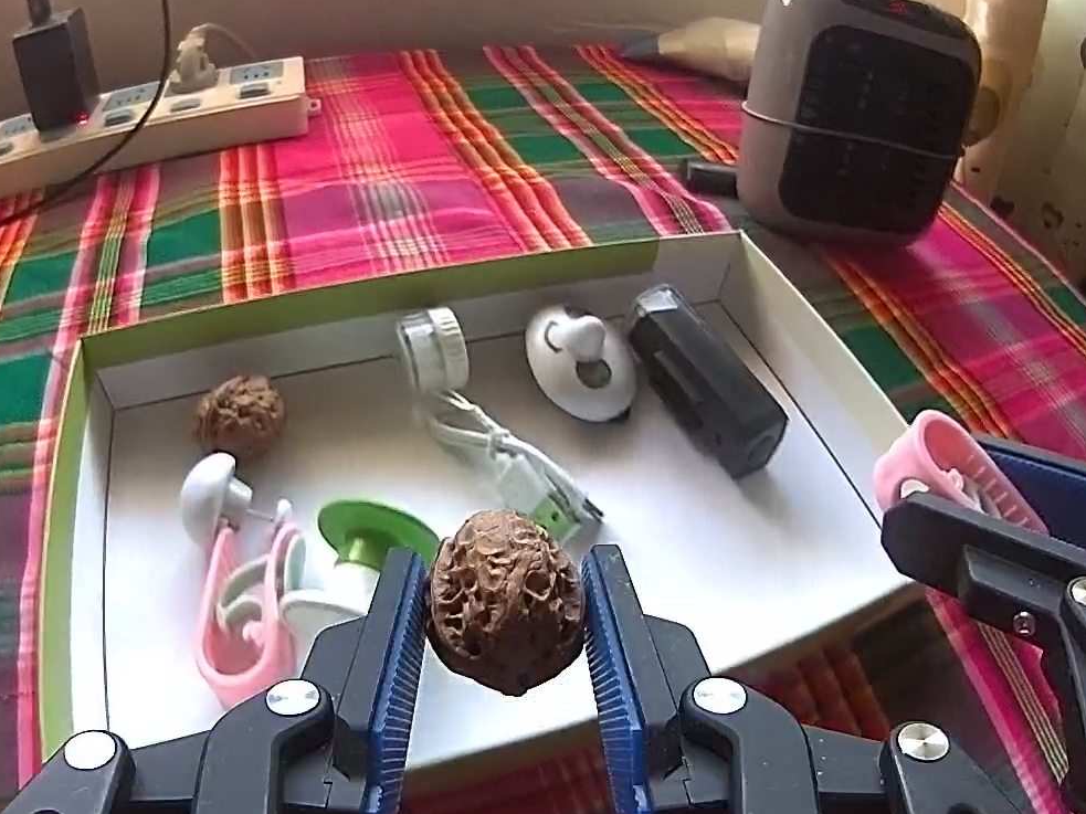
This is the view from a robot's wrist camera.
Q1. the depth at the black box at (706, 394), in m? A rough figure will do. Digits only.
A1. 0.20

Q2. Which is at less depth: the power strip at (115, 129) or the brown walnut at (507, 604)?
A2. brown walnut

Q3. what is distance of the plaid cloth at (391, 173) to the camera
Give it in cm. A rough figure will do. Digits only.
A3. 33

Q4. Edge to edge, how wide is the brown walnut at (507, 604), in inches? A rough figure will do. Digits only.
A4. 1

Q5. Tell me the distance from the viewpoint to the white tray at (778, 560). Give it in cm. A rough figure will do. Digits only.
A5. 19

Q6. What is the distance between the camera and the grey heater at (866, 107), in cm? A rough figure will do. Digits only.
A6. 26

